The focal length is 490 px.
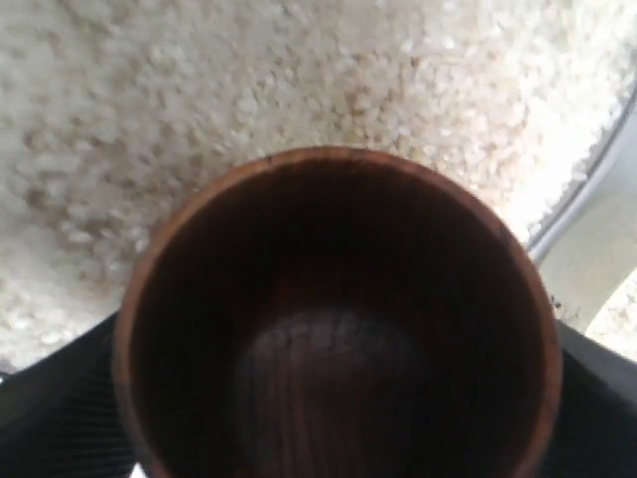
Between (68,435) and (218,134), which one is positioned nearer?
(68,435)

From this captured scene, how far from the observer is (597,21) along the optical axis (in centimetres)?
13.8

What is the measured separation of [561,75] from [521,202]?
0.041 metres

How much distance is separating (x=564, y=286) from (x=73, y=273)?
0.584 feet

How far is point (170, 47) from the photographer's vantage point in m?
0.101

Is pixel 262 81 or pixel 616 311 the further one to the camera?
pixel 616 311

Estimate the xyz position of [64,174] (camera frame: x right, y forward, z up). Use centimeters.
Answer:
(-5.3, 10.4, 0.9)

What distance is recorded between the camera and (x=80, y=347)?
0.087 metres

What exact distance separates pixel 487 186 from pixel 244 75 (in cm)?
8.0

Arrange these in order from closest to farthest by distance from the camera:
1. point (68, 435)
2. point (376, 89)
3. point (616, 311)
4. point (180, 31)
1. point (68, 435)
2. point (180, 31)
3. point (376, 89)
4. point (616, 311)

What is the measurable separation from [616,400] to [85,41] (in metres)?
0.108

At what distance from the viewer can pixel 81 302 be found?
4.84 inches

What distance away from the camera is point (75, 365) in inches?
3.23

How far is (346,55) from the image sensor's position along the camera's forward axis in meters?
0.115

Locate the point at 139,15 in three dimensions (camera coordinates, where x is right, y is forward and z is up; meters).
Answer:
(-0.034, 0.094, 0.039)

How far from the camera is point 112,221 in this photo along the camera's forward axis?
11.4 cm

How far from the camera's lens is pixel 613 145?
164mm

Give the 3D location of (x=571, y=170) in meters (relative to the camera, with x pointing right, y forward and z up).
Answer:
(0.083, 0.162, 0.016)

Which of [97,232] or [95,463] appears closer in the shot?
[95,463]

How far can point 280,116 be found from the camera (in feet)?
0.388

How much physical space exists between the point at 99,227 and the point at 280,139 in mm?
47

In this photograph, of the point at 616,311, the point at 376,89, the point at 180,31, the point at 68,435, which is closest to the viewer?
the point at 68,435

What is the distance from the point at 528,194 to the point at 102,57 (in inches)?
5.06
